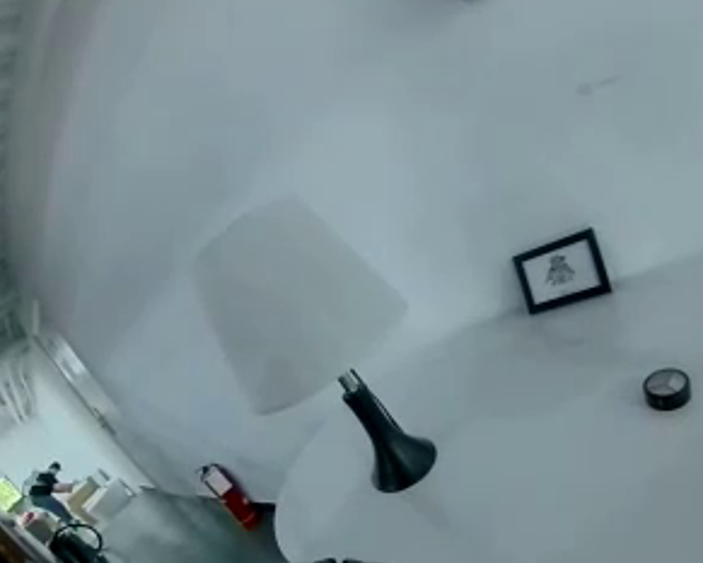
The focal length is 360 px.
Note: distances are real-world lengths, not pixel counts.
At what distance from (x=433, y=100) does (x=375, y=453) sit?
603 millimetres

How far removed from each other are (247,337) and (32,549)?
9.558 ft

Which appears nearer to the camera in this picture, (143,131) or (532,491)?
(532,491)

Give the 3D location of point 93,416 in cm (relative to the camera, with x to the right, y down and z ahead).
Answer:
(-265.6, 123.5, 302.4)

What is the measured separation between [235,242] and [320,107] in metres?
0.534

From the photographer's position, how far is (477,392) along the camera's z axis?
51.9 centimetres

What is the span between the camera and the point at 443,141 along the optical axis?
673 mm

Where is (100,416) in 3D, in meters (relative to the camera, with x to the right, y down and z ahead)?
(-2.487, 1.197, 2.937)

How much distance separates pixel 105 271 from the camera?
153.4cm

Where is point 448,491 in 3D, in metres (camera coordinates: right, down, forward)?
(0.115, 0.234, 0.358)

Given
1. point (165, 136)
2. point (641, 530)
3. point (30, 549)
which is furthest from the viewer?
point (30, 549)

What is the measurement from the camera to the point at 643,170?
51.6 cm

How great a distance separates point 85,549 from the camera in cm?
227.5

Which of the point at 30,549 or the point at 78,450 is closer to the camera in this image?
the point at 30,549

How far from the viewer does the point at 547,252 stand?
2.090 ft

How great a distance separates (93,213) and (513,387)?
5.437ft

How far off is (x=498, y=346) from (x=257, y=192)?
26.57 inches

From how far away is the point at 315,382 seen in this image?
31.6 cm

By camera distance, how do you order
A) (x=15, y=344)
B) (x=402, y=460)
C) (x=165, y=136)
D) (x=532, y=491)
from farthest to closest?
1. (x=15, y=344)
2. (x=165, y=136)
3. (x=402, y=460)
4. (x=532, y=491)

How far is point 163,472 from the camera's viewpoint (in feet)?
8.687

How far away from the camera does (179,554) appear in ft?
6.061

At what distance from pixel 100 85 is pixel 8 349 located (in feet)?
12.148
